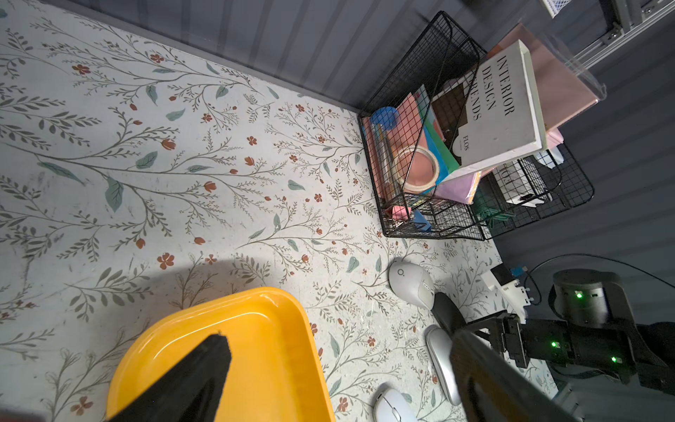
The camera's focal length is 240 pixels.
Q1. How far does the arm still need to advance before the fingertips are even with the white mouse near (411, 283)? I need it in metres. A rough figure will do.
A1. 0.26 metres

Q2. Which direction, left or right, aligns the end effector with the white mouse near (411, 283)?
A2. right

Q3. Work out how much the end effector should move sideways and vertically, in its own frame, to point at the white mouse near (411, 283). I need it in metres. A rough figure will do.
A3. 0.13 metres to the right and 0.21 metres down

